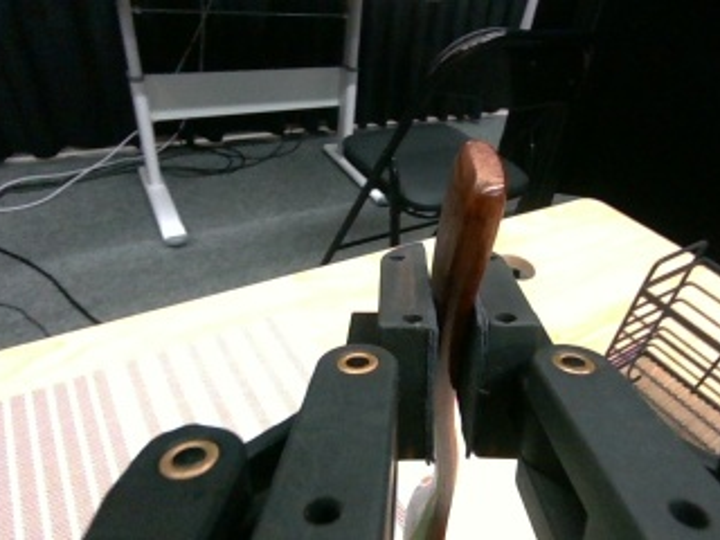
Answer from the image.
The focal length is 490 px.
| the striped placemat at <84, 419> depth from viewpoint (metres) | 0.35 |
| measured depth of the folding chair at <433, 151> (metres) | 1.20 |
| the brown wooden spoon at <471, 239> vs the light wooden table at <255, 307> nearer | brown wooden spoon |
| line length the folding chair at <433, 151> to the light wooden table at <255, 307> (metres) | 0.86 |
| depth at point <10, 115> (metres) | 1.76 |
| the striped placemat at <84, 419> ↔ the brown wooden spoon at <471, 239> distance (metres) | 0.36 |
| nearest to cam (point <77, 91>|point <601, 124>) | point <601, 124> |
